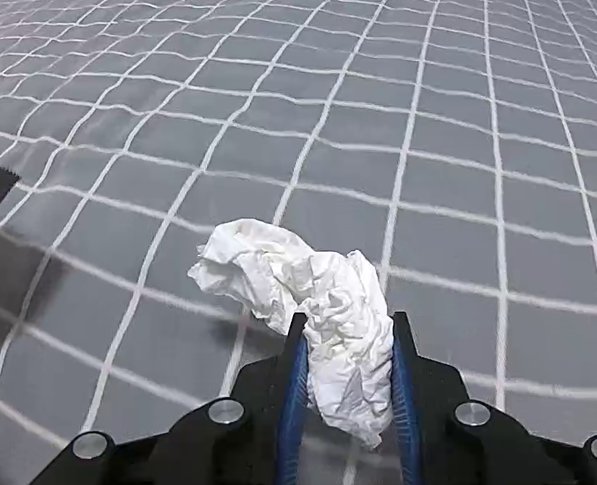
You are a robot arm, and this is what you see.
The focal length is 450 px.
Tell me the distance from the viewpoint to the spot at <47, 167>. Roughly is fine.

9 inches

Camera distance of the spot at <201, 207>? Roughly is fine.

8 inches

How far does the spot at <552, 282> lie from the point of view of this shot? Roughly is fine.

7 inches

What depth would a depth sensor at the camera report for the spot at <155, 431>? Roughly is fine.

6 inches

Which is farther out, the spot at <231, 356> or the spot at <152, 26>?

the spot at <152, 26>

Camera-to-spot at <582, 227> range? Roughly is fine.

7 inches

